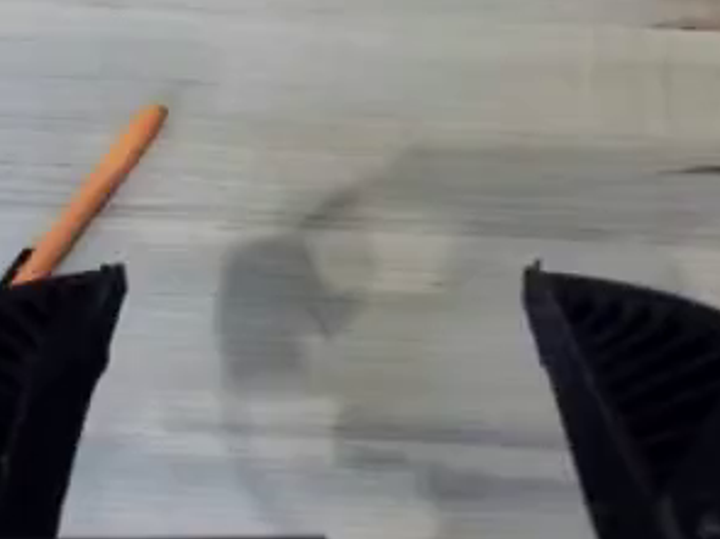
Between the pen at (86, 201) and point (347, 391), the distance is 137 mm.
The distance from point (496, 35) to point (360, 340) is 142 mm.
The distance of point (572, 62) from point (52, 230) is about 231 mm.
